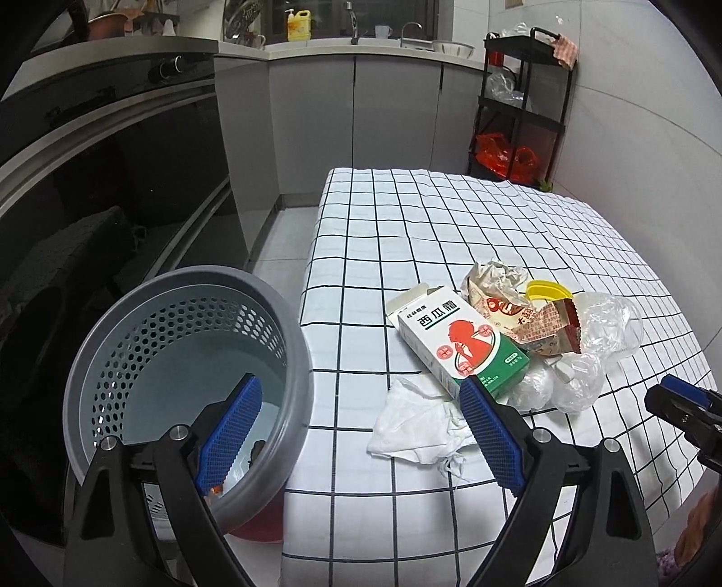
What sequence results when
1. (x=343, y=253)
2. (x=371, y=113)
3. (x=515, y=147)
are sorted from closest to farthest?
(x=343, y=253)
(x=515, y=147)
(x=371, y=113)

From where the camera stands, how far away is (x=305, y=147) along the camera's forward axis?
1064 millimetres

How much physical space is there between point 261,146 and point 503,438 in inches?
44.14

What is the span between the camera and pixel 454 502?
0.462 feet

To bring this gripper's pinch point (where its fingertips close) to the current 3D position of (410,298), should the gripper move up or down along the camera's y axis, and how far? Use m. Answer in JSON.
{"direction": "up", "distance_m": 0.038}

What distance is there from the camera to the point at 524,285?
255 millimetres

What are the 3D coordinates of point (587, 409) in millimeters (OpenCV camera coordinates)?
(207, 98, 177)

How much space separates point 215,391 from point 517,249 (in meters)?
0.480

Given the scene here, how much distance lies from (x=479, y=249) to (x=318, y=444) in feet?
0.988

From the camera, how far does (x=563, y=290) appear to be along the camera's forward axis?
0.873 ft

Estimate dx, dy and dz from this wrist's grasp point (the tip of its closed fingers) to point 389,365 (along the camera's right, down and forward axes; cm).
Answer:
(2.2, 1.6, 8.7)

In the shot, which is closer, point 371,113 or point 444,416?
point 444,416

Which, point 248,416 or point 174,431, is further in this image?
point 248,416

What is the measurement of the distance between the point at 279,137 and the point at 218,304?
3.440ft

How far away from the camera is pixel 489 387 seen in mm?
154

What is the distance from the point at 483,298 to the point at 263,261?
930 mm

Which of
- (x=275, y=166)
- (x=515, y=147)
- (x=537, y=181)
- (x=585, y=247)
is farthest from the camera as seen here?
(x=275, y=166)

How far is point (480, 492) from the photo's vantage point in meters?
0.144

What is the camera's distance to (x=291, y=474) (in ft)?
0.503

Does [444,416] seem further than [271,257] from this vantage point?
No

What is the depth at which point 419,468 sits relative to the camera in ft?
0.523

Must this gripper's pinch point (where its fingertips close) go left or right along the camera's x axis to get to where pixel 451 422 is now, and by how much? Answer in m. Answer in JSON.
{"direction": "right", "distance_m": 0.060}

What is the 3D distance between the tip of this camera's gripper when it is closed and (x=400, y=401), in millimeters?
75

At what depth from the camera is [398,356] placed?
224 millimetres

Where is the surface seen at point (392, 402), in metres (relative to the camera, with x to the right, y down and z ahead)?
(0.022, 0.072, 0.191)

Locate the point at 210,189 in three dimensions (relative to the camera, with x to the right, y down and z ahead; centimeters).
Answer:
(-37.3, -28.0, 57.2)

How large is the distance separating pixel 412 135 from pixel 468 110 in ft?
0.937
